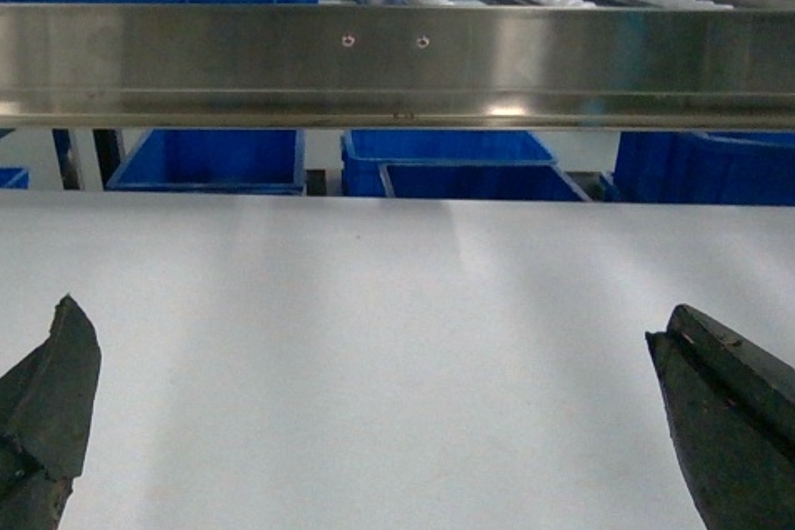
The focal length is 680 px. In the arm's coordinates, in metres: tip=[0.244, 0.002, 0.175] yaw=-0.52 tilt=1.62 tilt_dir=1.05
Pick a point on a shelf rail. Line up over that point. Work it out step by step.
Shelf rail: pixel (274, 57)
Where the gripper would land: below the picture
Error right in the picture ≈ -0.045 m
Error up in the picture ≈ 0.426 m
Picture right, in the arm's axes = (cos(yaw), sin(yaw)) = (cos(-0.52), sin(-0.52)) = (0.868, -0.497)
Picture up, in the arm's axes = (-sin(yaw), cos(yaw)) = (0.497, 0.868)
Move = error right × picture right + error up × picture up = -0.045 × (0.868, -0.497) + 0.426 × (0.497, 0.868) = (0.173, 0.392) m
Goal = tip + move = (0.244, 0.002) + (0.173, 0.392) = (0.417, 0.394) m
Distance to move = √(0.173² + 0.392²) = 0.428 m
Lined up already (within 0.02 m)? 0.428 ≥ 0.02, so no
